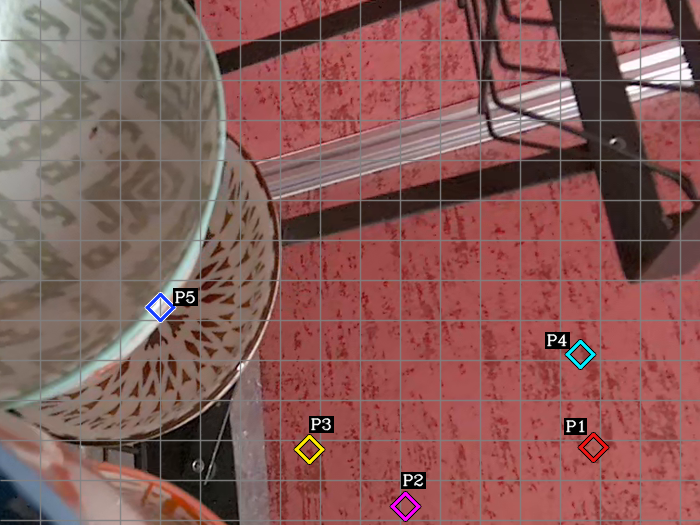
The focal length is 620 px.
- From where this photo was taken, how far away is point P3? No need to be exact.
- 642 mm.
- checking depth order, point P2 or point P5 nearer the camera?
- Point P5.
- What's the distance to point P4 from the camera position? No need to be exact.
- 648 mm.
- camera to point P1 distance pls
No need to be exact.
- 608 mm.
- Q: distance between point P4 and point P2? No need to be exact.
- 210 mm.
